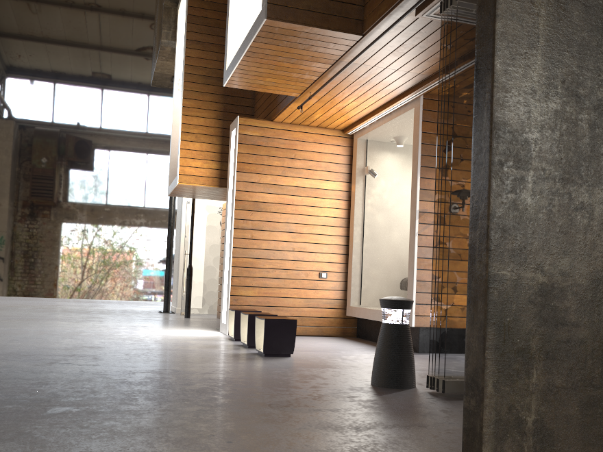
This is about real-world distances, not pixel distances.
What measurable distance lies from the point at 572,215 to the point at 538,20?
2.85 feet

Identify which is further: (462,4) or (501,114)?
(462,4)

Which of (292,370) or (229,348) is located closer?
(292,370)

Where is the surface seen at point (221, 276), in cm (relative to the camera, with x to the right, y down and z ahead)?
(-155, 98, 1172)

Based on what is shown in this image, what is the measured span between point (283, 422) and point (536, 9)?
2384mm

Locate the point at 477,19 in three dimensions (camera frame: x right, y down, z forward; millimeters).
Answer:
(793, -928, 2790)

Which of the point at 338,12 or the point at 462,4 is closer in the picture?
the point at 462,4

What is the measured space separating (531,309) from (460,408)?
60.7 inches

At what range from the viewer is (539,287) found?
263cm

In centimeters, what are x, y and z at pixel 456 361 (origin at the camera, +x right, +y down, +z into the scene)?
(112, 98, 435)

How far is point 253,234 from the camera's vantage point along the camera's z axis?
28.1ft

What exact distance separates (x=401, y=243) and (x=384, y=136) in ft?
5.23

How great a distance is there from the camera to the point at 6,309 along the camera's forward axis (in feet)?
38.2

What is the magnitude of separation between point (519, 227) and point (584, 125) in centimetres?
58

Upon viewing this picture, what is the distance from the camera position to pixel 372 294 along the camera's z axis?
8.86 metres

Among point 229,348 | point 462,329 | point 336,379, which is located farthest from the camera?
point 229,348

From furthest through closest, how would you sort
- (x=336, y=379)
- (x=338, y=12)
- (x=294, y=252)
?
(x=294, y=252)
(x=338, y=12)
(x=336, y=379)

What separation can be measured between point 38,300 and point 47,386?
41.2 ft

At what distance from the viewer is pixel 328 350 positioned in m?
7.02

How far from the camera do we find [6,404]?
3.39 metres

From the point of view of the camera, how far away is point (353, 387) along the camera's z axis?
179 inches

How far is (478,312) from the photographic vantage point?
259cm

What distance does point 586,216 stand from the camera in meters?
2.73
